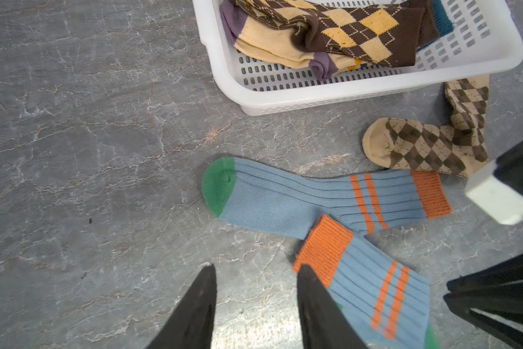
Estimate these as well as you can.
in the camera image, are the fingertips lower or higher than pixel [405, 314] higher
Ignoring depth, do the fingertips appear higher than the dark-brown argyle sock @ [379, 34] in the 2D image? no
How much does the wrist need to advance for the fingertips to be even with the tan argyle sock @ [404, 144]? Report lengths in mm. around 210 millimetres
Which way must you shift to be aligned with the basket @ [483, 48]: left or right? right
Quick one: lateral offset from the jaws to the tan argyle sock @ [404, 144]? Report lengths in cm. right by 21.4 centimetres
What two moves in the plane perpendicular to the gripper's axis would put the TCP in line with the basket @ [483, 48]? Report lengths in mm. right by 281 millimetres, then up by 86 millimetres
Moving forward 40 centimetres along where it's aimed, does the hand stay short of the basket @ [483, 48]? no
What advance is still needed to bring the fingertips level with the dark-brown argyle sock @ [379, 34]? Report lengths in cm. around 27.9 centimetres
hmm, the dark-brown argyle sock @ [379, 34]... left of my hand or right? right
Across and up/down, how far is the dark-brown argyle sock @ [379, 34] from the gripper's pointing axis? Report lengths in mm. right by 181 millimetres, then up by 102 millimetres
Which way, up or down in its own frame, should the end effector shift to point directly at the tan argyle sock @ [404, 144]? down
